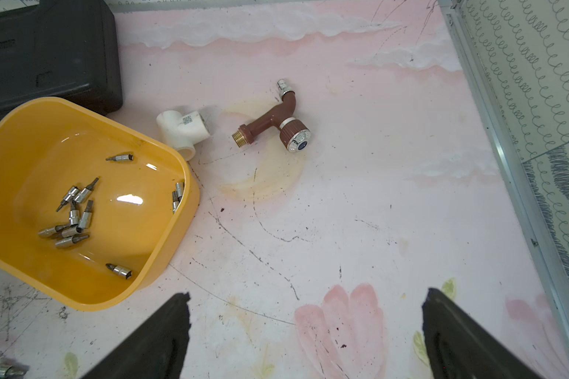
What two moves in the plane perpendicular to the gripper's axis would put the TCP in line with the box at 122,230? 22.9 cm to the left; 12.3 cm down
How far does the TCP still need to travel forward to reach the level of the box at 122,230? Around 17.8 cm
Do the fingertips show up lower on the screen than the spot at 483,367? No
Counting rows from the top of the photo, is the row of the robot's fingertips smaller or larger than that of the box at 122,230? Larger
